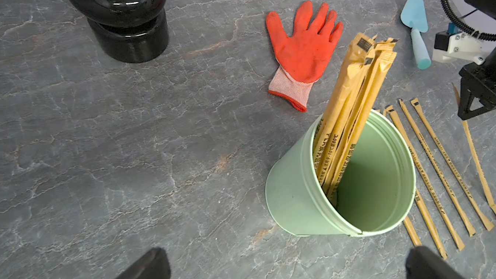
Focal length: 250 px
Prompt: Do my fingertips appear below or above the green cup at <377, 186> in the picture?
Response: In the picture, the fingertips are below the green cup at <377, 186>.

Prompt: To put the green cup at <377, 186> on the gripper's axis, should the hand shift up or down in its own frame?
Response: It's down in the gripper's frame.

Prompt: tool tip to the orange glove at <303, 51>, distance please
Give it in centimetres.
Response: Around 37.7 centimetres, I'd say.

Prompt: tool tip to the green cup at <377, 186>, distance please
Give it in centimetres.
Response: Around 19.7 centimetres, I'd say.

